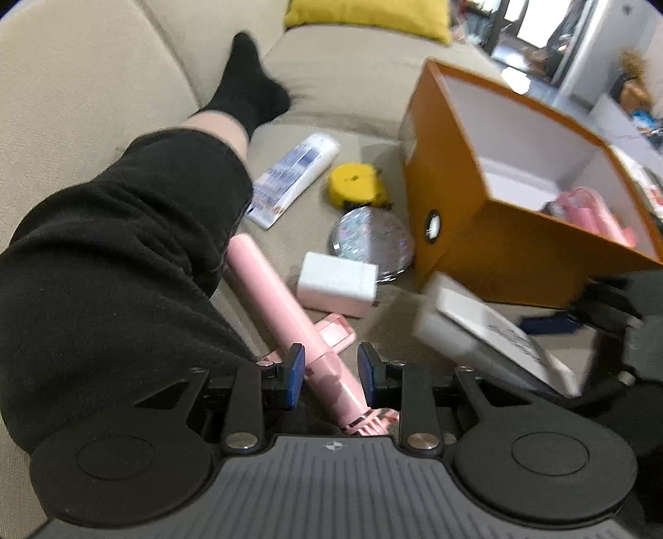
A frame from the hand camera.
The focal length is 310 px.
How far back from the lens is the black sock? Answer in a sentence. The estimated depth of the black sock from the camera is 33.0 cm.
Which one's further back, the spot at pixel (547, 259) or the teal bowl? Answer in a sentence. I can't answer that: there isn't a teal bowl in the photo.
Give me the range from the camera to the tube at (296, 178). Answer in a sentence. The tube at (296, 178) lies at roughly 26.5 cm from the camera.
The box at (463, 216): more than 10 cm from the lens or not? True or false? True.
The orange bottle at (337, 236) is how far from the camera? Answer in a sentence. I don't see the orange bottle anywhere in the frame.
